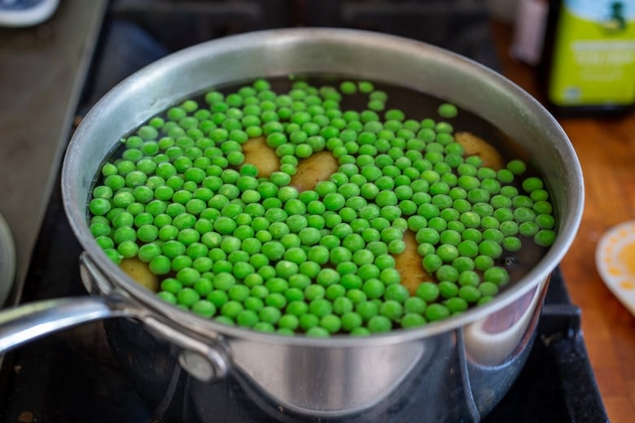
Q1. Give me the range from the camera to the potato chunk at (411, 264). In cm, please.
A1. 49.4

